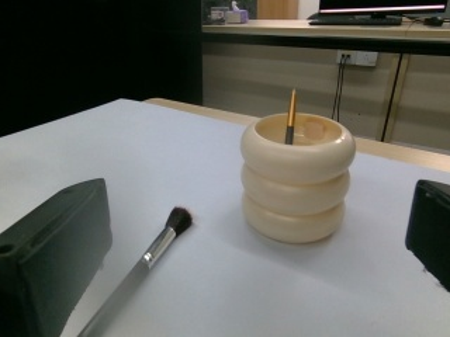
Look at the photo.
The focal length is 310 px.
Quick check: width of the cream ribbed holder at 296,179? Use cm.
9.5 centimeters
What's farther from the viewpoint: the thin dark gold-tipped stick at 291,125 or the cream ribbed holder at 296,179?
the thin dark gold-tipped stick
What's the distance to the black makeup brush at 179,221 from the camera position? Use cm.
30.1 centimeters
